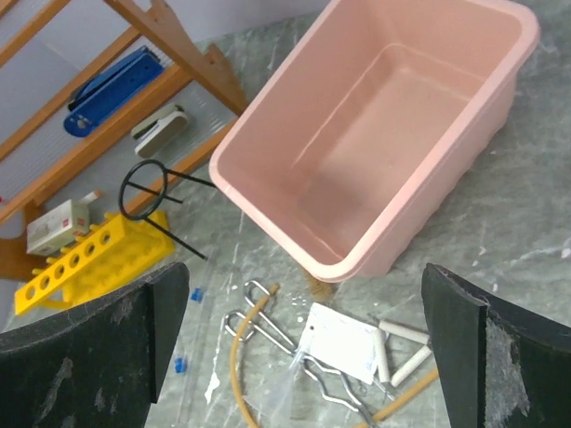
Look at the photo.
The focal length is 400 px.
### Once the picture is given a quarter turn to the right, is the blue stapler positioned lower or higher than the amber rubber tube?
higher

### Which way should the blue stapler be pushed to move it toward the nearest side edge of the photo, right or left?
left

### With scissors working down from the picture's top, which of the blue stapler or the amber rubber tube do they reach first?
the blue stapler

